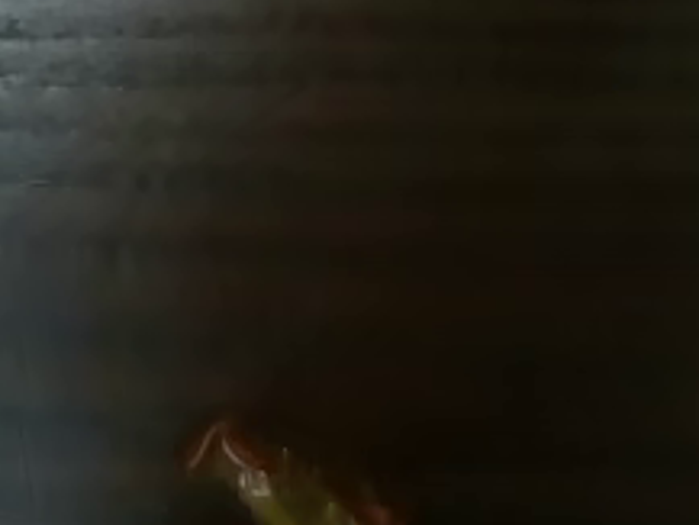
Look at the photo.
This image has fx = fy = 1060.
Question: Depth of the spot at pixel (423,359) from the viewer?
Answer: About 8.9 cm.

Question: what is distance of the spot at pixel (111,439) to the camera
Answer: About 9.2 cm.

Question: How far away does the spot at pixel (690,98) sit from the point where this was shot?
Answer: About 8.3 cm.

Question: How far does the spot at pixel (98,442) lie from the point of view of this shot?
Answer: About 9.2 cm.

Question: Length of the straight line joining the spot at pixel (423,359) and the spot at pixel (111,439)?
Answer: About 2.8 cm.

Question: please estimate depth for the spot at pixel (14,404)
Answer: About 9.1 cm.

